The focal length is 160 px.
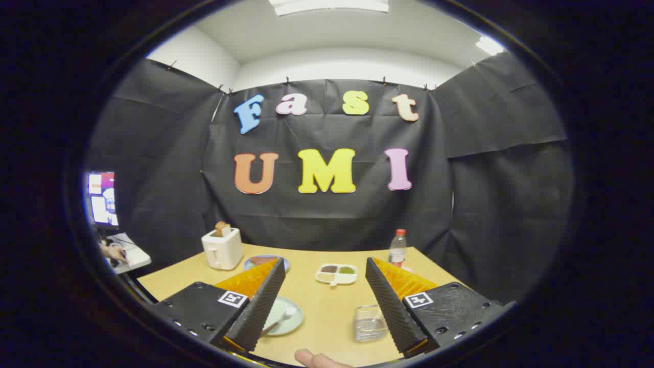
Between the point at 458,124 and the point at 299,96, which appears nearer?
the point at 458,124

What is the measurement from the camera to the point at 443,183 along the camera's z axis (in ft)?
3.013

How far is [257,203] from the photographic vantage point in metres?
0.981

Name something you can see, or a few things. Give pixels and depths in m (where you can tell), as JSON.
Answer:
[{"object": "white toaster", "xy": [223, 248], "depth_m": 0.481}, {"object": "blue plate", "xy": [286, 267]}, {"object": "screen", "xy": [102, 198]}, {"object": "tan wooden table", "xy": [327, 312]}, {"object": "wire cutlery holder", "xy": [369, 323]}, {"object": "clear bottle", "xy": [397, 247]}]

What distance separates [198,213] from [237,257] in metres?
0.552

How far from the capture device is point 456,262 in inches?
28.01

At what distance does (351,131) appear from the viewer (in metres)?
1.030

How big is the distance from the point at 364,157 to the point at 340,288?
0.853 meters

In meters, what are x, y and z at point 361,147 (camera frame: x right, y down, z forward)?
(0.193, -0.302, 1.029)

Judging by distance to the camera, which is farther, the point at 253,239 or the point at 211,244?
the point at 253,239

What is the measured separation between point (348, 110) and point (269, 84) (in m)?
0.724

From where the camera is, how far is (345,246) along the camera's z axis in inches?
38.62

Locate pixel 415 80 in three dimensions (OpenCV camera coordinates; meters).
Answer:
(0.760, -1.118, 1.016)

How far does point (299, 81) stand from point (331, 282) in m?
1.492

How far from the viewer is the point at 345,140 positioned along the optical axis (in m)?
1.028

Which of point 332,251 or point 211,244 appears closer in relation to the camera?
point 211,244

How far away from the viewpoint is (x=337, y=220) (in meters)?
0.990

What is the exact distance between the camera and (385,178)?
100.1 cm
